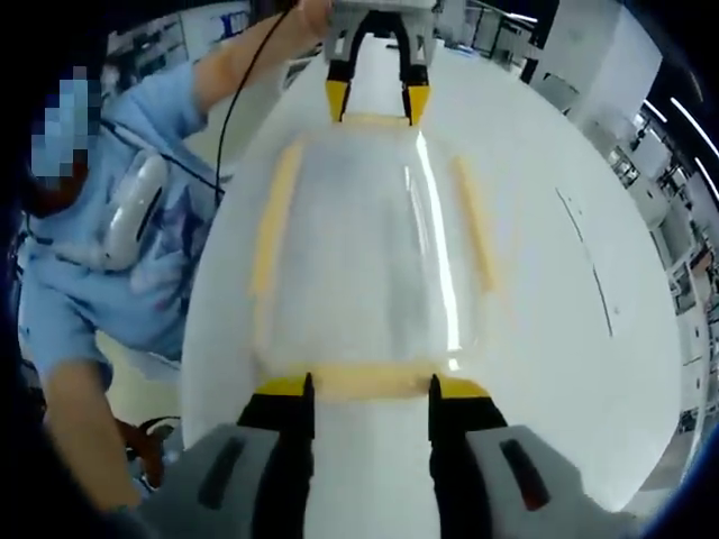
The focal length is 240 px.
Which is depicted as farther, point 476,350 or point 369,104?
point 369,104

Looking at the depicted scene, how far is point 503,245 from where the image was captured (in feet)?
0.858

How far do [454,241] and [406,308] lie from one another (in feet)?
0.319

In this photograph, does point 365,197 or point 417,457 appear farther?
point 365,197

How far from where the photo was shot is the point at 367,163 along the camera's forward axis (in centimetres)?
30.0

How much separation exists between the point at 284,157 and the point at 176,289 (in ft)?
0.847

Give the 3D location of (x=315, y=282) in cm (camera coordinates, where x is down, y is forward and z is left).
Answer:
(0.9, 22.0, 5.6)

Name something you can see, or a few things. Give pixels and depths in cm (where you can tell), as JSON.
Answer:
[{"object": "box", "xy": [360, 259], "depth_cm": 23.6}, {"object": "person", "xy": [88, 213]}]

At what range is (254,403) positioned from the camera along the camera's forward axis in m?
0.070

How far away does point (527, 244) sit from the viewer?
267mm

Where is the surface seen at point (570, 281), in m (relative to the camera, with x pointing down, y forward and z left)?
(0.012, 0.249, -0.276)

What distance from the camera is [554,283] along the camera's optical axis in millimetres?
245

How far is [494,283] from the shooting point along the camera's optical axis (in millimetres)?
236

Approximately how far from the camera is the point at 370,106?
0.396m

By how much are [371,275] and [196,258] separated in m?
0.291

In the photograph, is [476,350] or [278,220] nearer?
[476,350]

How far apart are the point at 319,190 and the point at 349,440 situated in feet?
0.891

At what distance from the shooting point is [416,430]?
0.169 meters
